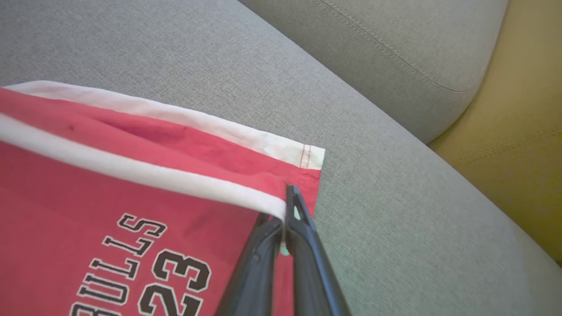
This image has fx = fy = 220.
distance from camera to the spot at pixel <379, 98> (millimeters) = 341
the spot at pixel <477, 144> depth (from camera) (millimeters) = 325
the spot at pixel <489, 116> to the spot at pixel <225, 232> dist (millimeters) = 420
camera depth of the spot at pixel <489, 116> (millimeters) = 321
true distance the spot at pixel <179, 34> to the spot at pixel <501, 300> (millimeters) = 395
